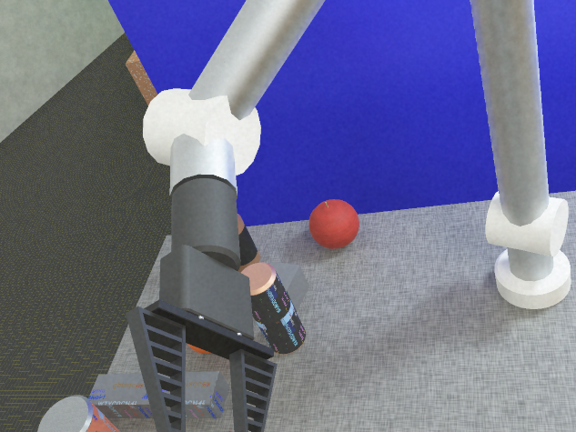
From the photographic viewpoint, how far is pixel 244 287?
42.7cm

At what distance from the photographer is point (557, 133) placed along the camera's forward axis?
1.07 m

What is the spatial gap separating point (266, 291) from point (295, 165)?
51.0cm

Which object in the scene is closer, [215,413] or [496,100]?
[496,100]

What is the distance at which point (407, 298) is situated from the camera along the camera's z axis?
84.1 cm

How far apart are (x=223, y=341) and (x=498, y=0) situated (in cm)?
36.0

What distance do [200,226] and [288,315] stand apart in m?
0.40

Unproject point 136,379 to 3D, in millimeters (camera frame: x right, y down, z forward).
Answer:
(-206, 223, 839)

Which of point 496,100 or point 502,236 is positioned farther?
point 502,236

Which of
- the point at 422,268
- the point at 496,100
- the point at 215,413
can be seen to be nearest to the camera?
the point at 496,100

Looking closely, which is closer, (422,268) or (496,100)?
(496,100)

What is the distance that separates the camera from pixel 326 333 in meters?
0.84

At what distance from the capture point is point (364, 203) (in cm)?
126.3

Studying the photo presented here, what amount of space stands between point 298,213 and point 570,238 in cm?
59.9

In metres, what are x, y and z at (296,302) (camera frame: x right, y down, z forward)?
(0.012, 0.122, 0.881)

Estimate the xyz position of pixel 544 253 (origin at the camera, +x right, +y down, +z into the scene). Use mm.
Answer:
(286, 42, 702)

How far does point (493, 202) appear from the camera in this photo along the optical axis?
2.367 ft

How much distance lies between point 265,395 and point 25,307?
2143mm

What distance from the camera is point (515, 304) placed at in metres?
0.77

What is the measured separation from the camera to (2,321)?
2289 millimetres

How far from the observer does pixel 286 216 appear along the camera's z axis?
4.363 ft

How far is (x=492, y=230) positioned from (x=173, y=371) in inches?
18.89

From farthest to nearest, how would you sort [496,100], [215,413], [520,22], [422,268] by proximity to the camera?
[422,268], [215,413], [496,100], [520,22]
